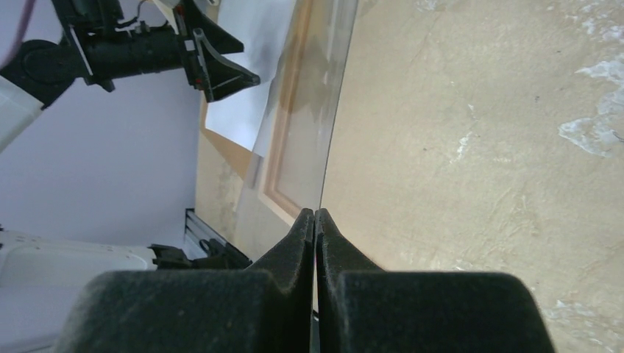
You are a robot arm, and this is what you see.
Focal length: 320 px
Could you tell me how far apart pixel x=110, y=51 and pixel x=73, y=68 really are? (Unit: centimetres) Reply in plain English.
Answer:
Close to 4.6 cm.
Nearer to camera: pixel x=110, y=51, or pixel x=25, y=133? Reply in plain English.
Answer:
Pixel x=110, y=51 is closer.
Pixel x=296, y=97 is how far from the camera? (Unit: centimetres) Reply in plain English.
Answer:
Roughly 44.7 cm.
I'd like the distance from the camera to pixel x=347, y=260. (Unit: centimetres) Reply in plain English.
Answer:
8.5 cm from the camera.
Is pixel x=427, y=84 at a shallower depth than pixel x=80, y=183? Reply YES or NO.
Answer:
YES
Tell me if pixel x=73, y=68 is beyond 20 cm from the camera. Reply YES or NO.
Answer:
YES
